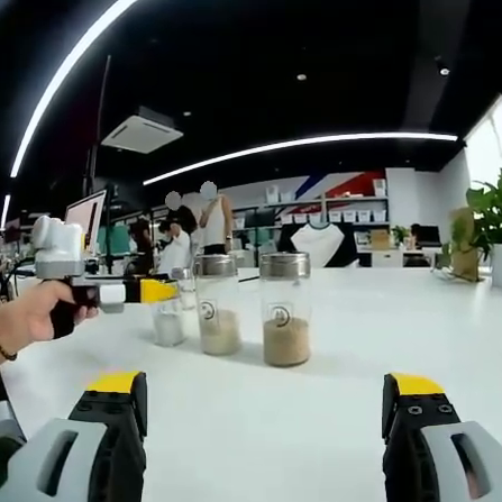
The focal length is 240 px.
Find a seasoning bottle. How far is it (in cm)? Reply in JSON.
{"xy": [283, 270], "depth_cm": 23.1}
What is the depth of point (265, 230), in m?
4.24
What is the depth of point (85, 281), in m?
0.21
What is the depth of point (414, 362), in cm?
21.4
